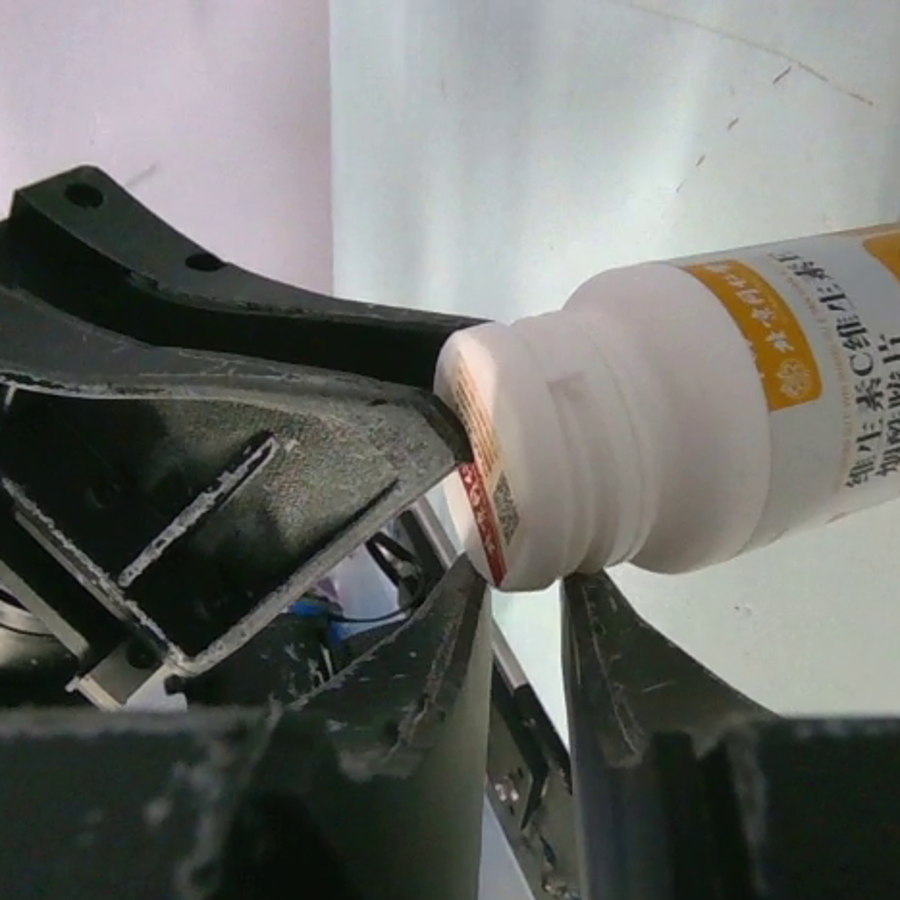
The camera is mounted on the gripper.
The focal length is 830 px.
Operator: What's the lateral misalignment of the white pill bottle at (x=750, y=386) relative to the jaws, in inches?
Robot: It's 1.2 in right.
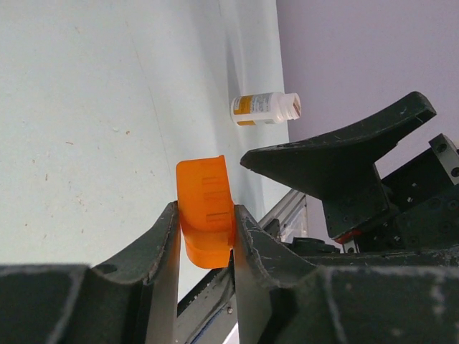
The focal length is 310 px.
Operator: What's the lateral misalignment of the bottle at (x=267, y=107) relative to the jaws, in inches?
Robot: It's 3.4 in right.
